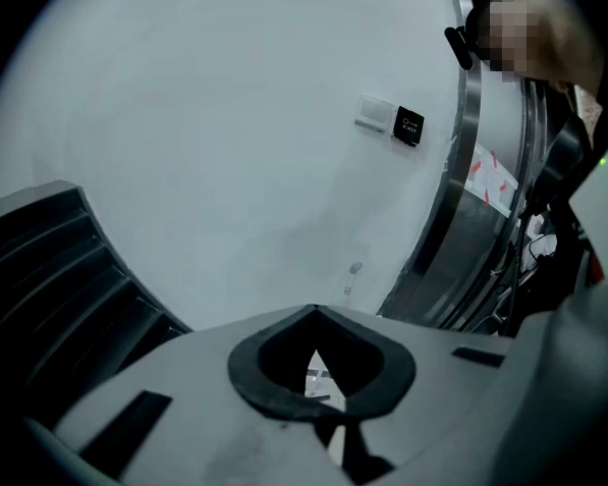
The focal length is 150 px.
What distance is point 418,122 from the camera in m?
0.291

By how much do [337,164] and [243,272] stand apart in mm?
476

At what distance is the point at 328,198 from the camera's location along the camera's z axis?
41.6 centimetres

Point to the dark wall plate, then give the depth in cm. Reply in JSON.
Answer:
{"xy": [407, 125], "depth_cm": 30.0}

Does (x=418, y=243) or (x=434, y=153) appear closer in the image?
(x=434, y=153)

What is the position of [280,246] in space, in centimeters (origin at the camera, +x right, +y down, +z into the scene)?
(-7.5, 1.0, 49.0)

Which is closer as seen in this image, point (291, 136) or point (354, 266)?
point (291, 136)

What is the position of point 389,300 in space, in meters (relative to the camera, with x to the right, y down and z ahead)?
(0.332, 0.228, 0.535)

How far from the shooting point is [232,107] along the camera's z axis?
0.325 m

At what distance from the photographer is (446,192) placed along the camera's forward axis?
333 mm

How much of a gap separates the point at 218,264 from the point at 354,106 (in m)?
0.672

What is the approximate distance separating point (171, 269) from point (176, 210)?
30.1cm

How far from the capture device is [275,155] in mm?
379

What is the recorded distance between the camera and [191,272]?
0.575 m

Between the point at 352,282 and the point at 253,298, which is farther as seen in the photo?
the point at 253,298

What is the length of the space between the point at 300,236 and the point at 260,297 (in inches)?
12.14

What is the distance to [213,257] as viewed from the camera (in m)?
0.531

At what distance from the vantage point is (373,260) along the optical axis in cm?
48.7
